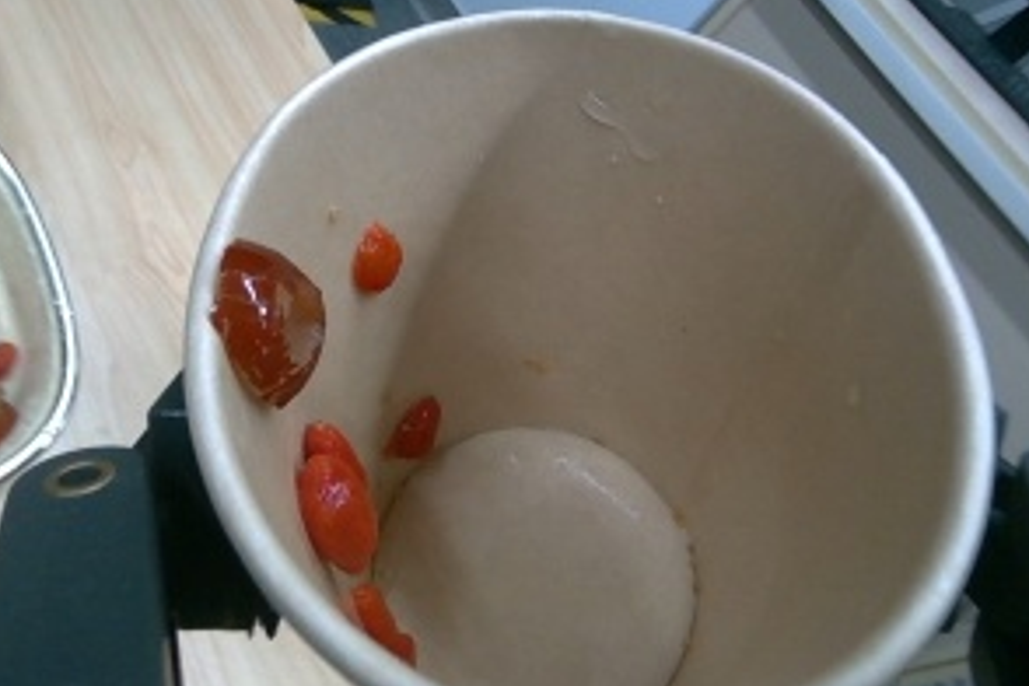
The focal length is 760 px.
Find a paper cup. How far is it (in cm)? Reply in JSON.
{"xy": [610, 316], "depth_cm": 15.0}
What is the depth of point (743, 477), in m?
0.126
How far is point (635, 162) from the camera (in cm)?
12.2
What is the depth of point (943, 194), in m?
1.179
